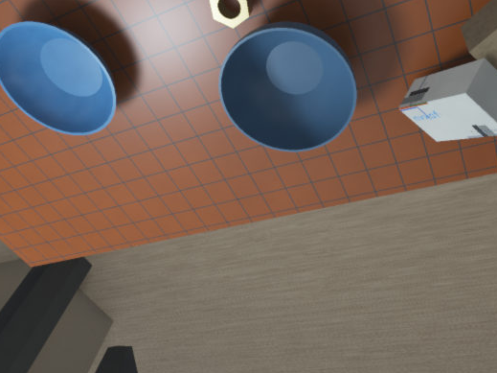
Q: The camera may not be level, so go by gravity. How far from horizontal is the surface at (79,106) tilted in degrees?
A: 41
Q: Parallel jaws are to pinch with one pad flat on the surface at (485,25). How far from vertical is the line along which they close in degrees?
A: 90
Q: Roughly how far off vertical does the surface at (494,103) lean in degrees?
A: 41
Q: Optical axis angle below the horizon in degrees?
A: 47
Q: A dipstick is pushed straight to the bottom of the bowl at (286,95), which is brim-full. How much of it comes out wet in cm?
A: 5.1
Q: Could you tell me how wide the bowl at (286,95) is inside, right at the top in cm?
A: 11.7
